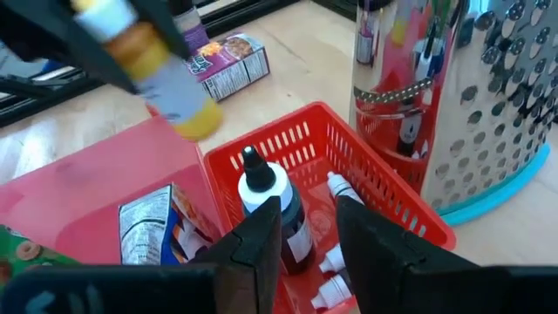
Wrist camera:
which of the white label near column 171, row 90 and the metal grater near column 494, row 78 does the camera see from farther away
That would be the white label.
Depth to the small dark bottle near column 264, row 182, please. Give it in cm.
Estimated at 13.2cm.
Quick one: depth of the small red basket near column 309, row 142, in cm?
It's 25.3cm away.
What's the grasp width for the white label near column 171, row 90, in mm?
29mm, roughly.
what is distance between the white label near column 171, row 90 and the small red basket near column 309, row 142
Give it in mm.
About 129mm, straight-line.
